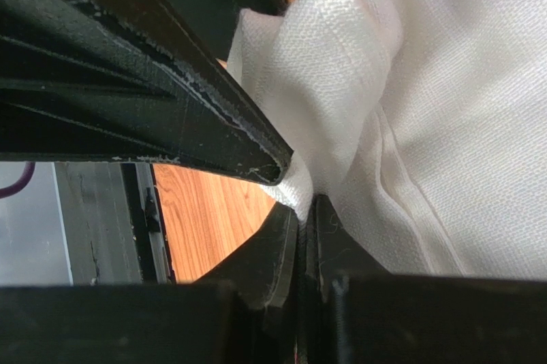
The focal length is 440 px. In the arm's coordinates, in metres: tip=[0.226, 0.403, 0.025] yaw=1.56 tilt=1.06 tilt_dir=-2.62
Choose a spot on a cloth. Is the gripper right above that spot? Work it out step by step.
Cloth: pixel (501, 98)
Where the gripper would land: (327, 199)
Error right in the picture ≈ 0.062 m
Error up in the picture ≈ 0.033 m
Picture right, in the arm's axes = (cos(yaw), sin(yaw)) = (cos(1.56), sin(1.56)) = (0.011, 1.000)
Picture up, in the arm's axes = (-sin(yaw), cos(yaw)) = (-1.000, 0.011)
Move = error right × picture right + error up × picture up = 0.062 × (0.011, 1.000) + 0.033 × (-1.000, 0.011) = (-0.032, 0.062) m
Goal = tip + move = (0.226, 0.403) + (-0.032, 0.062) = (0.194, 0.465) m
Distance to move = √((-0.032)² + 0.062²) = 0.070 m
Lined up (within 0.02 m)? 0.070 ≥ 0.02, so no
